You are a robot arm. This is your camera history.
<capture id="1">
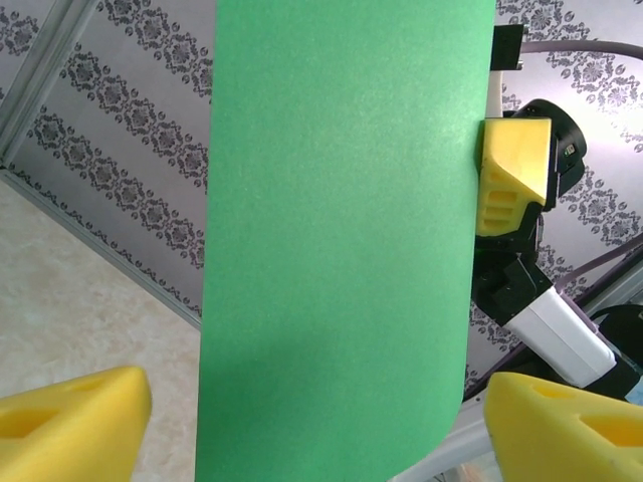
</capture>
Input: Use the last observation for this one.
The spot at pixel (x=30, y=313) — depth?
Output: 19.5 in
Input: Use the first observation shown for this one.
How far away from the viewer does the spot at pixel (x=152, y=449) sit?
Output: 18.5 in
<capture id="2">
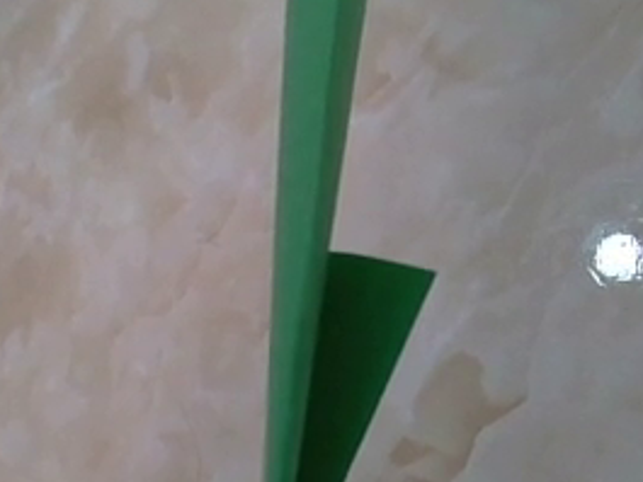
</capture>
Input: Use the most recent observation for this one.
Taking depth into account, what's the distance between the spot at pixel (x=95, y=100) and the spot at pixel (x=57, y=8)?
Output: 2.4 in
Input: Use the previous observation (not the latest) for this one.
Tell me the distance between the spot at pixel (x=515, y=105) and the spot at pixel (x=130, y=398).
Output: 27.6 in
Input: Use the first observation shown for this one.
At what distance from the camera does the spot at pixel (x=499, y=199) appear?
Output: 6.0 in
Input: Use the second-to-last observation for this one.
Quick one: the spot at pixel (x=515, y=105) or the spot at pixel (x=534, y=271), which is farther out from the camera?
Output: the spot at pixel (x=515, y=105)
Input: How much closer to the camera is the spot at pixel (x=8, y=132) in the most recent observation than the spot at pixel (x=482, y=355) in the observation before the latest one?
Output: 13.1 in
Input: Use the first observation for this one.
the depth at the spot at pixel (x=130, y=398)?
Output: 3.4 in
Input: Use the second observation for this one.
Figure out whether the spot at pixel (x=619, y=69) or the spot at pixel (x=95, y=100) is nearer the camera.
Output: the spot at pixel (x=619, y=69)
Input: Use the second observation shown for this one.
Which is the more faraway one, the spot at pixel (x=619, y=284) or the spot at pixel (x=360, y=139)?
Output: the spot at pixel (x=360, y=139)
